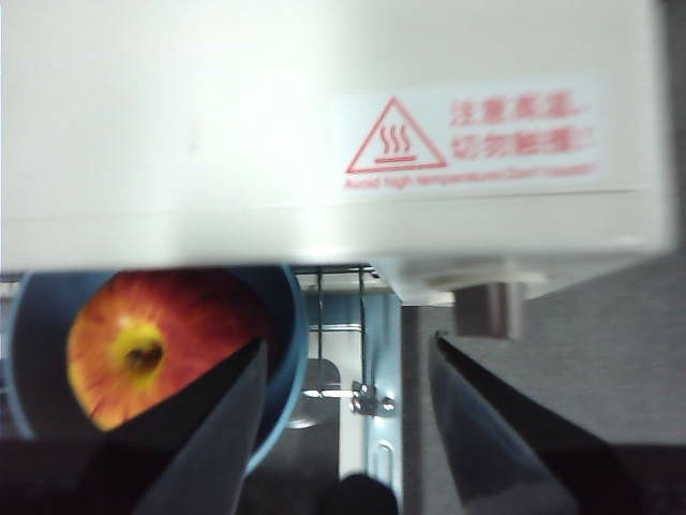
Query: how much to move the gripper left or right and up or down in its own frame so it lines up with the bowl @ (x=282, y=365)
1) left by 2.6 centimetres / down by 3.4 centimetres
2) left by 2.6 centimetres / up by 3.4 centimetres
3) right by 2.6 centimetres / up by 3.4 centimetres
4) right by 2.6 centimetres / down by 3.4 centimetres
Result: 1)
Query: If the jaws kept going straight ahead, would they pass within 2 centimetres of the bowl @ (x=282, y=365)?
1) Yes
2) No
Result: 2)
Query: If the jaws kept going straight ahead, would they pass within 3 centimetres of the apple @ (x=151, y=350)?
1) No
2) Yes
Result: 1)
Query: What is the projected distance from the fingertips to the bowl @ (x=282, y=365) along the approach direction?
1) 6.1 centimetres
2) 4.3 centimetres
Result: 2)
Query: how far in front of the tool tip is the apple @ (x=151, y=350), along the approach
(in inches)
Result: 1.1 inches
